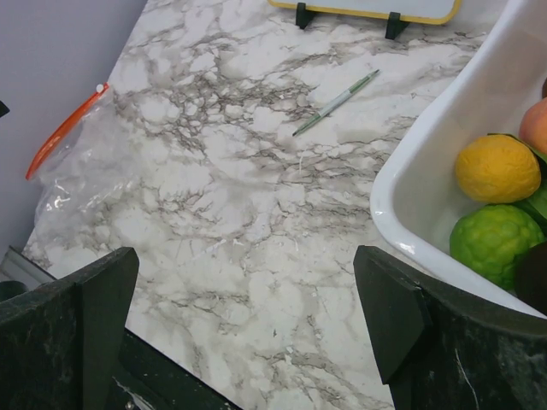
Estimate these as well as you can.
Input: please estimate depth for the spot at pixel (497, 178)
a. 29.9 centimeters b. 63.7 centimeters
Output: a. 29.9 centimeters
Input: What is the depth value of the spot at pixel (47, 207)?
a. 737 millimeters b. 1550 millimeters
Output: a. 737 millimeters
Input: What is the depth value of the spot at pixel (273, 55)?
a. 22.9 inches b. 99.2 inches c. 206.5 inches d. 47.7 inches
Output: a. 22.9 inches
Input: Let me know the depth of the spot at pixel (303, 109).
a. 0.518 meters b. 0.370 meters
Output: a. 0.518 meters
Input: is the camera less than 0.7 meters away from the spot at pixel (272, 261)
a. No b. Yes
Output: b. Yes
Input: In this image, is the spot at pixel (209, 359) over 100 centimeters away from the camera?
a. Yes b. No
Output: b. No
